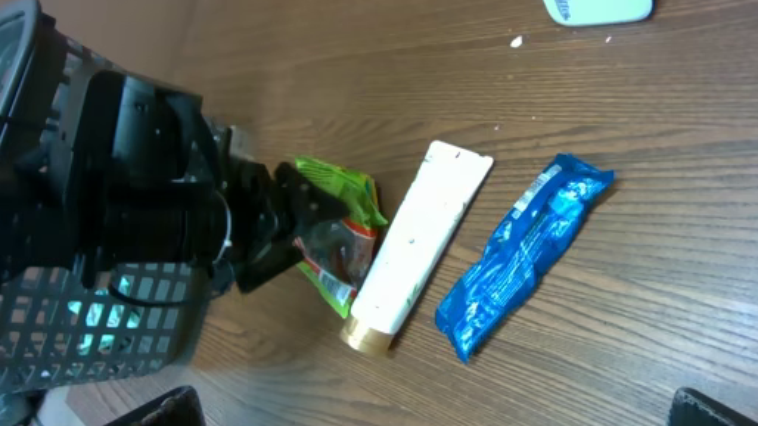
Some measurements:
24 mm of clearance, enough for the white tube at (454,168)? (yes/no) no
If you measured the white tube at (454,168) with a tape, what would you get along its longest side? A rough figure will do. roughly 212 mm
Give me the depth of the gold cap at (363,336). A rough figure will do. roughly 439 mm
